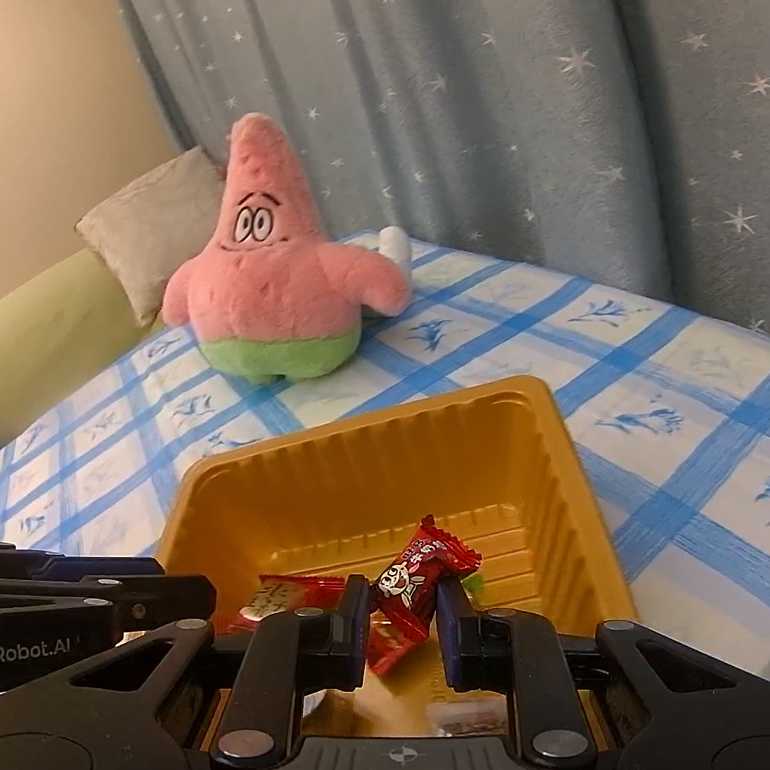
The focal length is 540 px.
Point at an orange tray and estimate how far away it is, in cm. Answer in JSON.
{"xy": [333, 497], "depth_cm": 30.6}
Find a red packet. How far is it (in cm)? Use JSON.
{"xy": [405, 587], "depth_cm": 14.1}
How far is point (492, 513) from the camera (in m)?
0.300
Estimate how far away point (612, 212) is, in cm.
41.7
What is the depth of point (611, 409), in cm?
34.3
